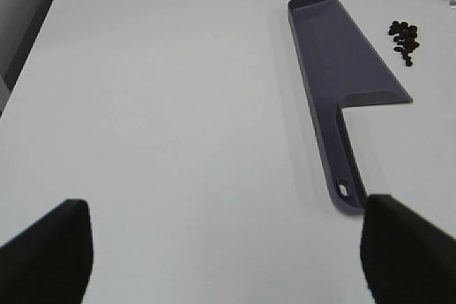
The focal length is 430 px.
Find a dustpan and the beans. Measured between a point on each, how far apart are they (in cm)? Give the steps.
Dustpan: pixel (342, 71), depth ≈ 51.4 cm
Beans: pixel (404, 41), depth ≈ 54.9 cm
Offset across the image ≈ 9.5 cm
Depth offset = 54.9 - 51.4 = 3.5 cm
Distance = √(offset across the image² + depth offset²) = √(9.5² + 3.5²) = 10.1 cm
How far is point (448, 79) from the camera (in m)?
0.50
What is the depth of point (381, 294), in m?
0.11
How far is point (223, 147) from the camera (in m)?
0.45
